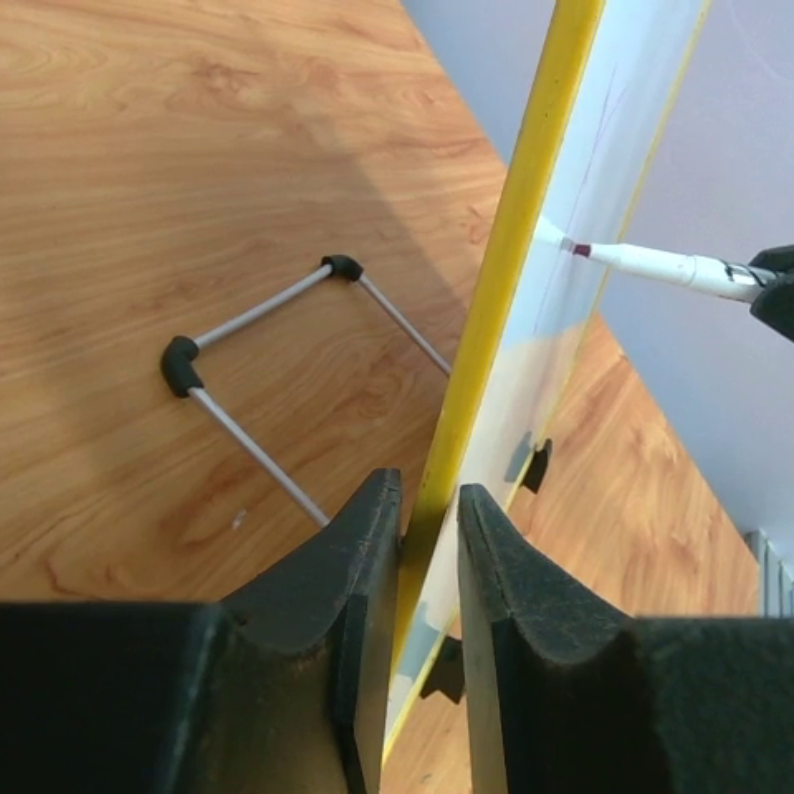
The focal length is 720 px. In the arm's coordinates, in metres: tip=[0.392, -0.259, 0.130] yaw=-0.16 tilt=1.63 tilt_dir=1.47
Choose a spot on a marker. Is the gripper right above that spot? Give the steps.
Marker: at (727, 280)
Where the gripper would land: (427, 493)
Gap right in the picture: about 0.055 m
Gap up in the picture: about 0.070 m
Picture right, in the arm's axes = (cos(yaw), sin(yaw)) = (cos(-0.16), sin(-0.16)) = (0.987, -0.159)
Picture up, in the arm's axes = (-sin(yaw), cos(yaw)) = (0.159, 0.987)
Move = gap right * picture right + gap up * picture up = 0.055 * (0.987, -0.159) + 0.070 * (0.159, 0.987) = (0.065, 0.060) m
New position = tip + move = (0.392, -0.259) + (0.065, 0.060) = (0.457, -0.199) m
Length of the move = sqrt(0.065^2 + 0.060^2) = 0.088 m
Lined up (within 0.02 m)? 0.088 >= 0.02, so no
